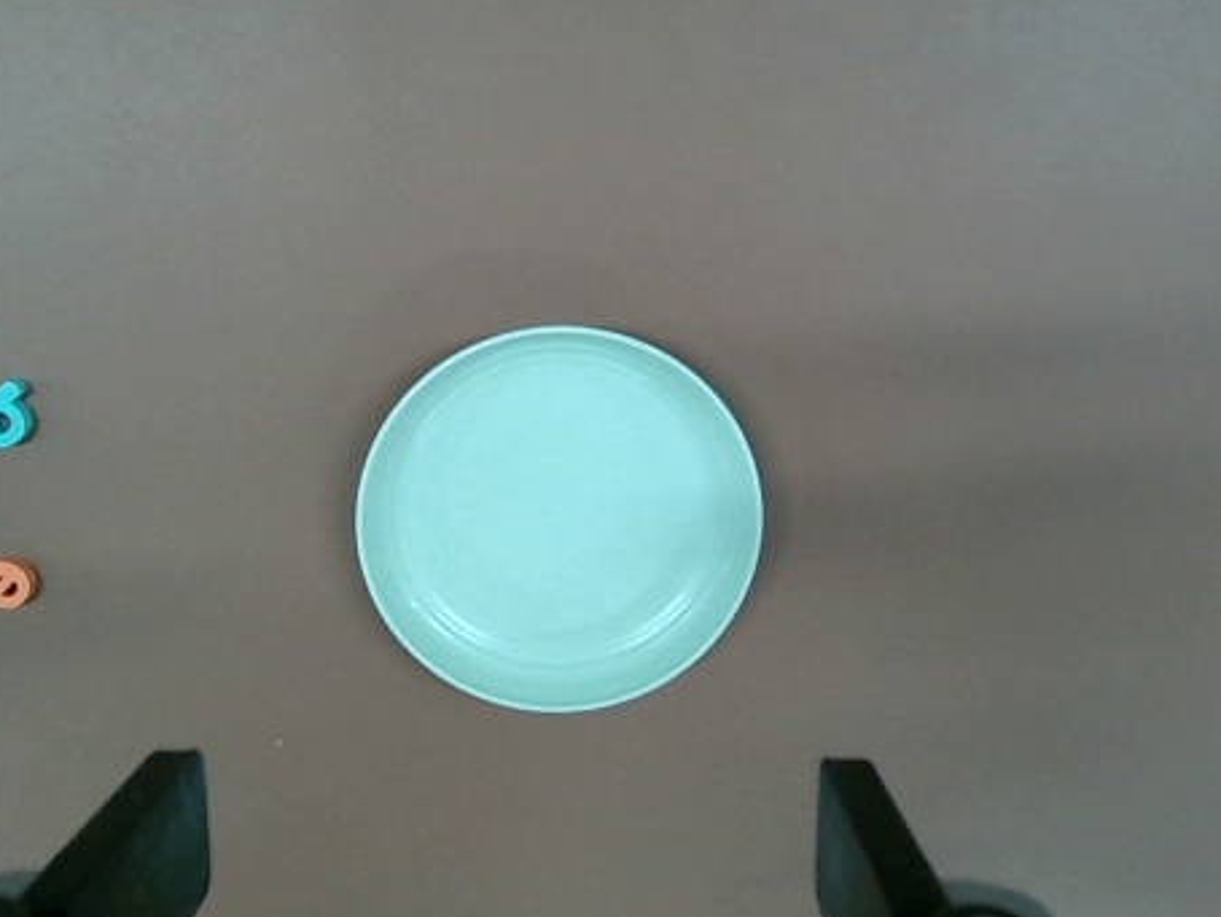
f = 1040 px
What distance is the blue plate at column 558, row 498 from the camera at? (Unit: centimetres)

It's 52.7cm away.

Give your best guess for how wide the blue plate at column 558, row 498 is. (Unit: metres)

Best guess: 0.197m.

